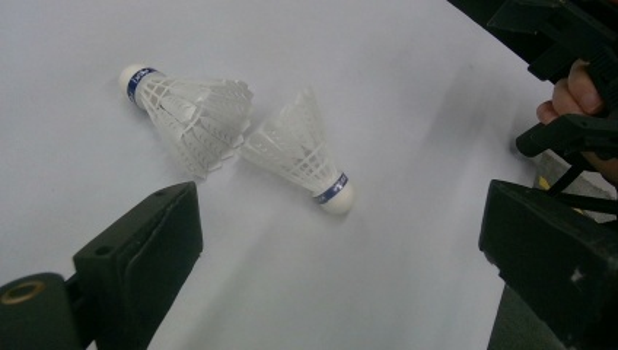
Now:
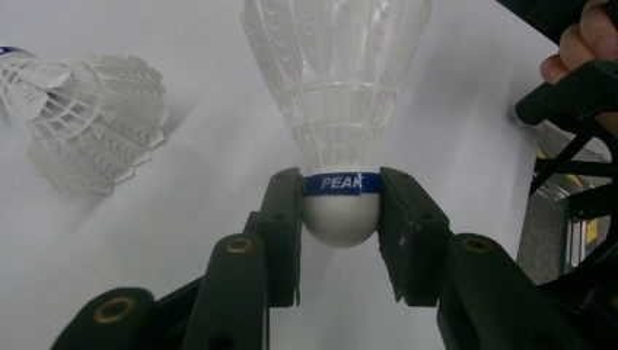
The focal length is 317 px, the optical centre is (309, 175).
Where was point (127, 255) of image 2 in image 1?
[216, 224]
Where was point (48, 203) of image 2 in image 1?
[164, 180]
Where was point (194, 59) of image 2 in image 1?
[264, 82]
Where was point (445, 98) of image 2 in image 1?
[457, 128]
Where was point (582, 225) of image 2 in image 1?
hidden
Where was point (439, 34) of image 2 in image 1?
[456, 74]
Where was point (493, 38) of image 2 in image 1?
[501, 80]
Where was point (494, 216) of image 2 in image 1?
hidden
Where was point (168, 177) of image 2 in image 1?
[244, 170]
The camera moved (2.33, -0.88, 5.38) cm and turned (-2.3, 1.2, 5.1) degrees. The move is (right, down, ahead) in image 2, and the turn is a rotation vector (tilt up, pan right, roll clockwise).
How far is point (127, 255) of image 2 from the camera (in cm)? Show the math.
Same point in image 1: (216, 224)
Lens distortion: small
Without the rotation = (216, 224) rotated by (2.3, -1.2, -5.1) degrees = (213, 220)
Shift in x = 213 - 127 = 86 px
Pixels from centre = 213 - 309 = -96 px
Depth = (focal length · move right - pixels from centre · move ahead) / shift = (317 · 2.33 - (-96) · 5.38) / 86 = (738.61 - (-516.48)) / 86 = 1255.09 / 86 = 14.6 cm
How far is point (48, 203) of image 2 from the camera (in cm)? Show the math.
Same point in image 1: (164, 180)
Lens distortion: small
Without the rotation = (164, 180) rotated by (2.3, -1.2, -5.1) degrees = (156, 181)
Shift in x = 156 - 48 = 108 px
Pixels from centre = 156 - 309 = -153 px
Depth = (focal length · move right - pixels from centre · move ahead) / shift = (317 · 2.33 - (-153) · 5.38) / 108 = (738.61 - (-823.14)) / 108 = 1561.75 / 108 = 14.5 cm
